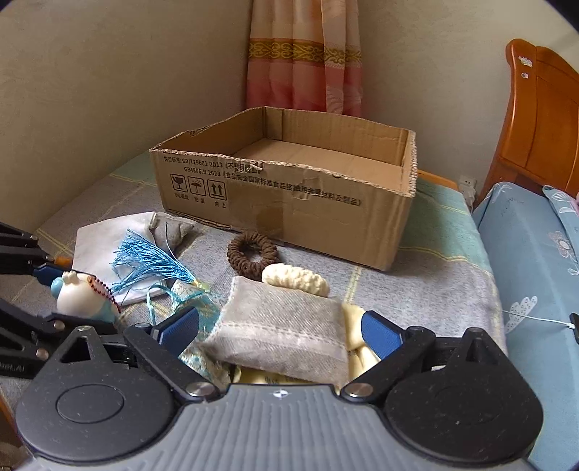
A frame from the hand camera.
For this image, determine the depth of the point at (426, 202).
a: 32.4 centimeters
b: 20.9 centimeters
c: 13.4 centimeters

a: 32.4 centimeters

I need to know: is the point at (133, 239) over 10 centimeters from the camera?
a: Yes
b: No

a: Yes

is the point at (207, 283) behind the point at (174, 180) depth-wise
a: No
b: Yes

a: No

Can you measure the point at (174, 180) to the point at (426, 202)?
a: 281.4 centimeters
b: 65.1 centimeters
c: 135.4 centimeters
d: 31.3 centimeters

d: 31.3 centimeters

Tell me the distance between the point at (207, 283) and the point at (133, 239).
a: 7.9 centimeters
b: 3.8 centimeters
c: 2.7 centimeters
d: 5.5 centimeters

a: 7.9 centimeters

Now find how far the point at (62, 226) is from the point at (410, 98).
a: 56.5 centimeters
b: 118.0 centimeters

b: 118.0 centimeters

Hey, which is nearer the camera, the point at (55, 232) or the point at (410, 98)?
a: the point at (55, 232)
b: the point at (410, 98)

a: the point at (55, 232)

